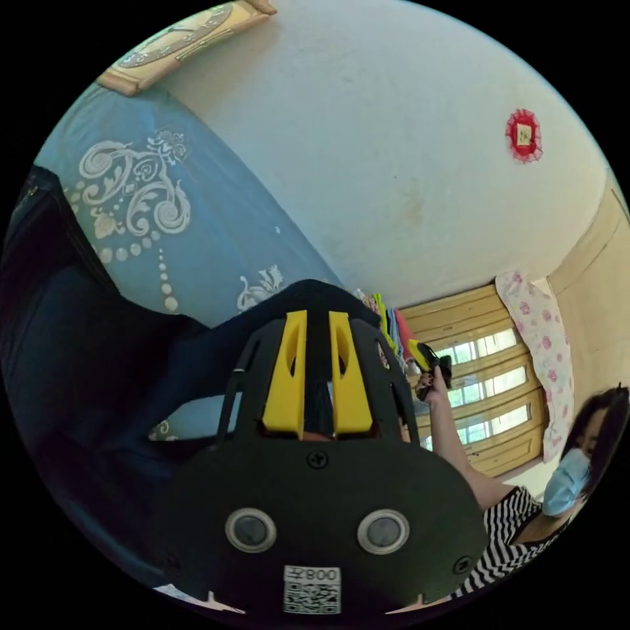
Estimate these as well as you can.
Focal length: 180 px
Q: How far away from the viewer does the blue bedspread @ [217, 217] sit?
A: about 27.7 cm
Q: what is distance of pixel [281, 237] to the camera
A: about 47.9 cm
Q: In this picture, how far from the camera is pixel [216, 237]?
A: about 27.2 cm
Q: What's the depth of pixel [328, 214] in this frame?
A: about 58.7 cm
